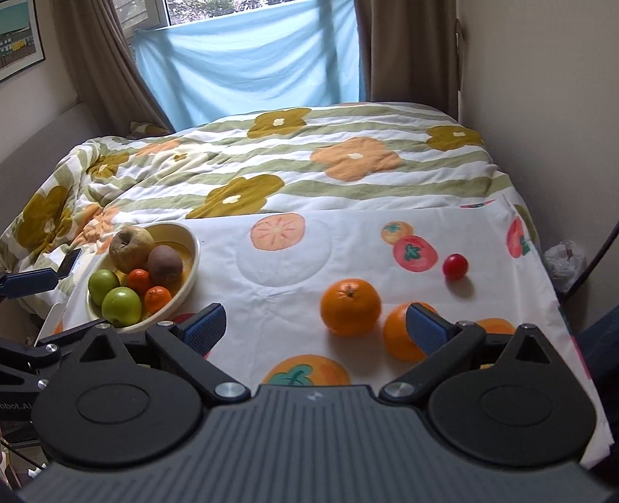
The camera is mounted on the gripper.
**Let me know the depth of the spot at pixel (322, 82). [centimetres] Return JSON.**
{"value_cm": 144.5}

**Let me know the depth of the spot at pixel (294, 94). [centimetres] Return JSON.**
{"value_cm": 148.6}

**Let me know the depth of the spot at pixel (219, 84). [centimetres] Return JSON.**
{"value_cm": 143.0}

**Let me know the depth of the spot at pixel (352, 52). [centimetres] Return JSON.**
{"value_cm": 132.7}

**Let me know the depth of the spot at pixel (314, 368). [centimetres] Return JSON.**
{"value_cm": 26.3}

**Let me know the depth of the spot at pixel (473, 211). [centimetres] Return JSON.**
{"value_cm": 39.3}

